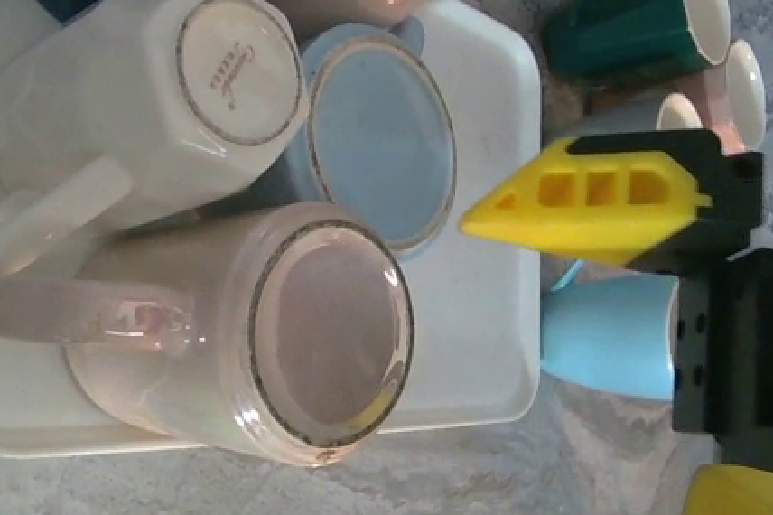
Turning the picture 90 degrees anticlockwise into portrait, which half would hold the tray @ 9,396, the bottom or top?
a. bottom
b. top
a. bottom
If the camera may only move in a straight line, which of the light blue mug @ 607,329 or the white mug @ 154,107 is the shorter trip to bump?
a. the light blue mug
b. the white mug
b. the white mug
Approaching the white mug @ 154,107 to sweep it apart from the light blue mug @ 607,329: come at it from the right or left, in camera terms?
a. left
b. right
b. right
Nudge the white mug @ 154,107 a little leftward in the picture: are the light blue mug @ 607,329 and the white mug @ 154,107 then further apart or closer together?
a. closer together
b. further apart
b. further apart
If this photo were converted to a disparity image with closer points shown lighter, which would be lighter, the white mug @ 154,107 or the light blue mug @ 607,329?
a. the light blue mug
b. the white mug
b. the white mug
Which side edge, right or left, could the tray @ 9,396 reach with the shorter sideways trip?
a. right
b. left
b. left
